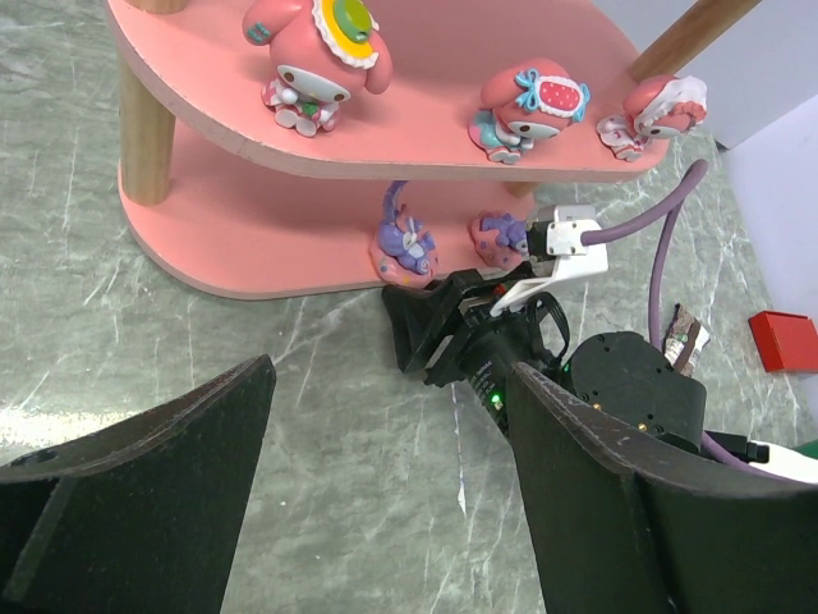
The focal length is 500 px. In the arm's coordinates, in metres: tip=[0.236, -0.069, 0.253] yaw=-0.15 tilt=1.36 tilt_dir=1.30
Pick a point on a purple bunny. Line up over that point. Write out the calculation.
Purple bunny: pixel (401, 239)
Going straight down, the gripper lands at: (237, 469)
Gap right in the picture: about 0.086 m
Gap up in the picture: about 0.170 m
Picture right, in the arm's axes = (cos(yaw), sin(yaw)) = (cos(-0.15), sin(-0.15)) = (0.989, -0.149)
Picture up, in the arm's axes = (-sin(yaw), cos(yaw)) = (0.149, 0.989)
Move = gap right * picture right + gap up * picture up = 0.086 * (0.989, -0.149) + 0.170 * (0.149, 0.989) = (0.110, 0.155) m
Goal = tip + move = (0.236, -0.069) + (0.110, 0.155) = (0.346, 0.086) m
Distance to move = sqrt(0.110^2 + 0.155^2) = 0.190 m
Lined up before moving (within 0.02 m)? 0.190 >= 0.02, so no
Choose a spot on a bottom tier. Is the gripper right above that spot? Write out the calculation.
Bottom tier: pixel (248, 230)
Going straight down, the gripper lands at: (237, 469)
Gap right in the picture: about -0.024 m (measured in the arm's xy plane; from this camera angle, the point appears right of the landing spot)
Gap up in the picture: about 0.170 m
Picture right, in the arm's axes = (cos(yaw), sin(yaw)) = (cos(-0.15), sin(-0.15)) = (0.989, -0.149)
Picture up, in the arm's axes = (-sin(yaw), cos(yaw)) = (0.149, 0.989)
Move = gap right * picture right + gap up * picture up = -0.024 * (0.989, -0.149) + 0.170 * (0.149, 0.989) = (0.002, 0.172) m
Goal = tip + move = (0.236, -0.069) + (0.002, 0.172) = (0.238, 0.103) m
Distance to move = sqrt(0.002^2 + 0.172^2) = 0.172 m
Lined up (within 0.02 m)? 0.172 >= 0.02, so no
